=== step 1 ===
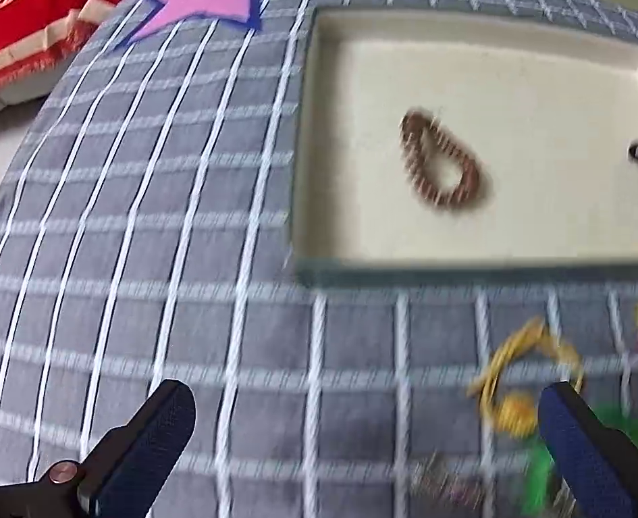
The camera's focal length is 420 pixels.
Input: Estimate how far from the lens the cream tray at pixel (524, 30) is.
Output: 25.8 cm
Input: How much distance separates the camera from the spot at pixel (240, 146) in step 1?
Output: 25.0 cm
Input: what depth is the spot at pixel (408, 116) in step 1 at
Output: 23.3 cm
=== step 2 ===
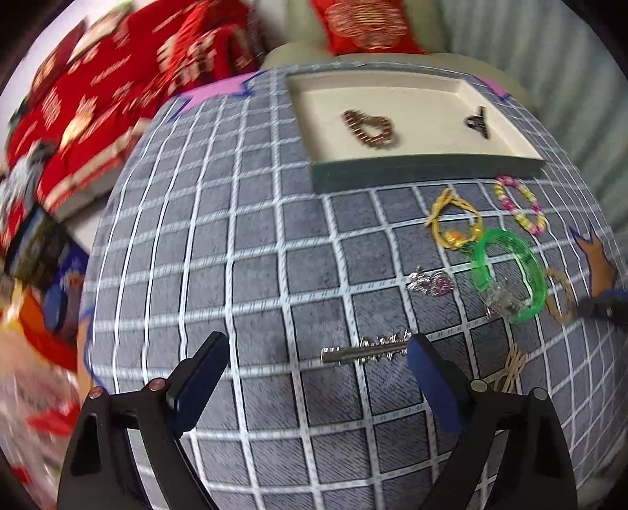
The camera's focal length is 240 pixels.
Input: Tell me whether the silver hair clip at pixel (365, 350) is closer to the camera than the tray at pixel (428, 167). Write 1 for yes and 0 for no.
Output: 1
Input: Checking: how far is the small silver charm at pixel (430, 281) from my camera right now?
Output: 15.5 cm
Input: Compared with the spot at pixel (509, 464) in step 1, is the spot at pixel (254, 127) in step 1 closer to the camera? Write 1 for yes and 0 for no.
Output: 0
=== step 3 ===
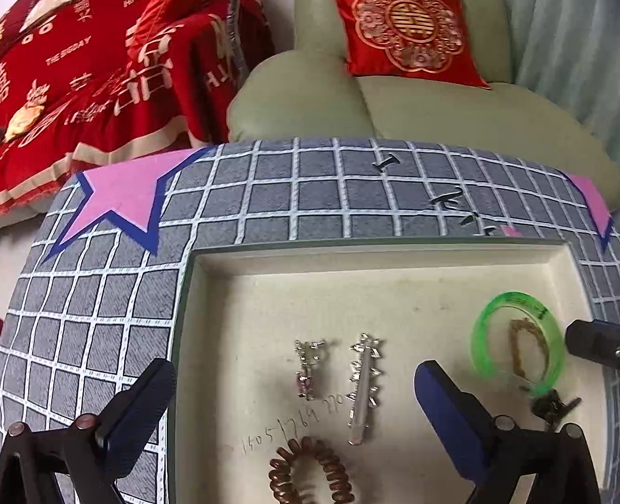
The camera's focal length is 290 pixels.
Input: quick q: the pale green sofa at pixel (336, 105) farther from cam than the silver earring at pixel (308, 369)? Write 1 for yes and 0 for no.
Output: 1
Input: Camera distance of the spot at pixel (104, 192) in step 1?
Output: 24.6 cm
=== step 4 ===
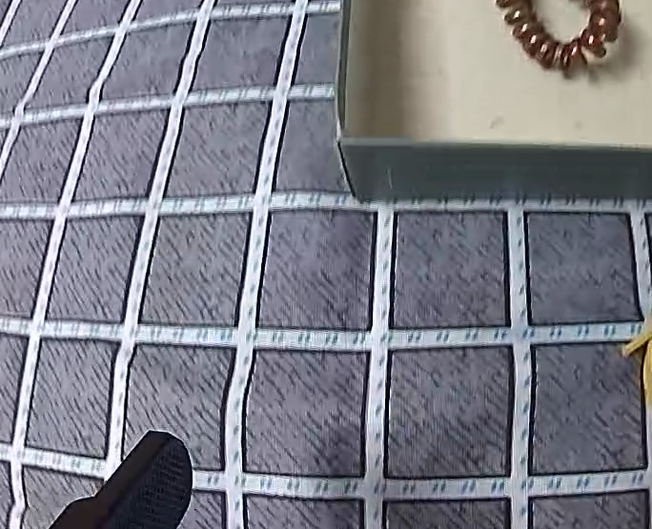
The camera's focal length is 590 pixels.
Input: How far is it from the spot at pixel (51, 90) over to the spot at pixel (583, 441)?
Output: 23.6 cm
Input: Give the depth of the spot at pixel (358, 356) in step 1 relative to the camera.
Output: 18.5 cm
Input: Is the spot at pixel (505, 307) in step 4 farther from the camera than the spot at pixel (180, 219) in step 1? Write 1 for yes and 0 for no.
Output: 0
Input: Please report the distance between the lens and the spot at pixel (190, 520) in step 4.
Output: 15.5 cm
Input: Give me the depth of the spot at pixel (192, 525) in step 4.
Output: 15.4 cm
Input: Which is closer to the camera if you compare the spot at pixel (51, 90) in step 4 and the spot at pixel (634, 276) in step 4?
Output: the spot at pixel (634, 276) in step 4
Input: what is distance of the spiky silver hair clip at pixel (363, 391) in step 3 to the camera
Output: 13.9 cm
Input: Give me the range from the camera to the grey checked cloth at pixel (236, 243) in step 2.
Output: 17.7 cm
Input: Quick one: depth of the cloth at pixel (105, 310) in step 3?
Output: 17.6 cm
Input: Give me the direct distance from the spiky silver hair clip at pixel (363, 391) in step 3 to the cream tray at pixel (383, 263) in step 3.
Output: 8.2 cm
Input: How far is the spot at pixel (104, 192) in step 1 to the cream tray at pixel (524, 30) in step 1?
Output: 32.5 cm
